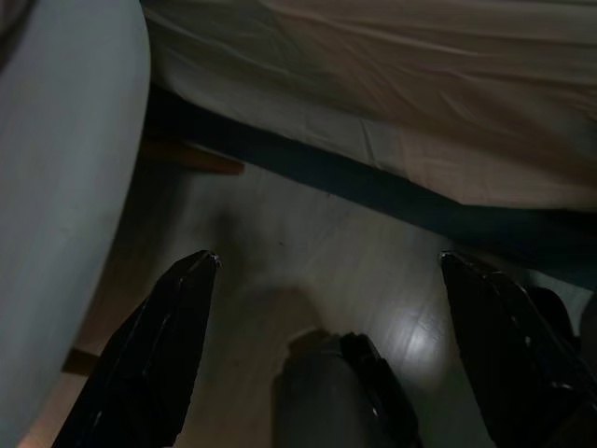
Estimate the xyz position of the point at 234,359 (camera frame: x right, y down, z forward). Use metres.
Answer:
(-0.105, 0.214, 0.597)

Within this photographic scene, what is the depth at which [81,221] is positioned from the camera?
22.0 centimetres

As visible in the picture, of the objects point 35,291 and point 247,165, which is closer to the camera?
point 35,291

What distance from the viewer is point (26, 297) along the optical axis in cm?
19.8

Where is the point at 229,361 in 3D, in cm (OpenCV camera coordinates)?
(-11.2, 21.7, 59.7)

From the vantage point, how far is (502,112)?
0.753 ft

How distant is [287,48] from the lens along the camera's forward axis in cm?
25.5

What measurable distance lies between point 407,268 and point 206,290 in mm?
545

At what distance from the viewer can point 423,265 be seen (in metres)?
0.608

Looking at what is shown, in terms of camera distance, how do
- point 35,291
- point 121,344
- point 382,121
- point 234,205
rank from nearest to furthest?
point 121,344 < point 35,291 < point 382,121 < point 234,205

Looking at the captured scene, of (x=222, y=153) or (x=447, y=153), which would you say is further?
(x=222, y=153)

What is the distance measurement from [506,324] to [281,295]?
0.550 meters

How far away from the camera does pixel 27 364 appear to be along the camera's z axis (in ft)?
0.649

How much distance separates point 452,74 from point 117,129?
0.207 metres

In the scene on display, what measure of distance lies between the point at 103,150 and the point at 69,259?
0.219 ft

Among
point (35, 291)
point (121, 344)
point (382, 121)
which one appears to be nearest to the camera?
point (121, 344)

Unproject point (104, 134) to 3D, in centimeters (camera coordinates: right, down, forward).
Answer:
(-12.0, -5.4, 23.0)

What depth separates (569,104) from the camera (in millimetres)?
209

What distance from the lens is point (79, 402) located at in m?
0.063

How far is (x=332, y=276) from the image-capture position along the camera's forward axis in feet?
2.012

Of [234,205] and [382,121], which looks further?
[234,205]

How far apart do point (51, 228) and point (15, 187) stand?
0.029m

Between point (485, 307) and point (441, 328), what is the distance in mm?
554
